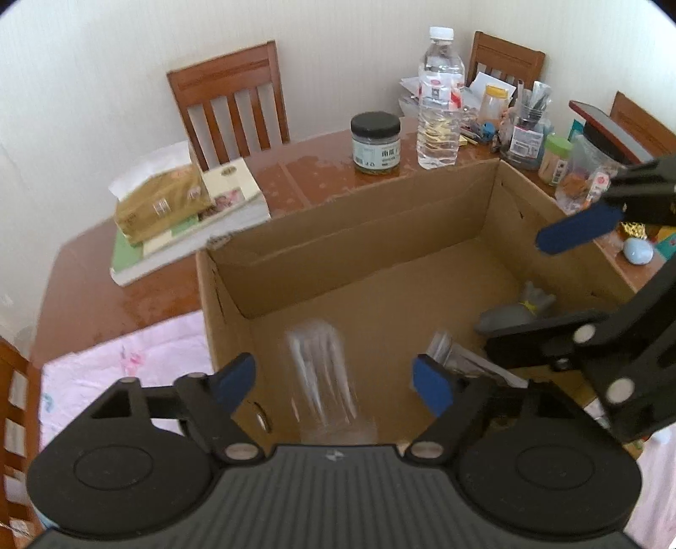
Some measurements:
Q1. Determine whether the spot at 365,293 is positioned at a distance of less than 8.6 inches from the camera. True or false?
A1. False.

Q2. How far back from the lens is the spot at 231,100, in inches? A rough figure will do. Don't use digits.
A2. Thirty-six inches.

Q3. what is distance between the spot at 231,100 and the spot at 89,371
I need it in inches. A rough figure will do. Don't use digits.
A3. Thirty-nine inches.

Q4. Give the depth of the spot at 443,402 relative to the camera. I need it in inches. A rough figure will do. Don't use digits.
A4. Four inches.

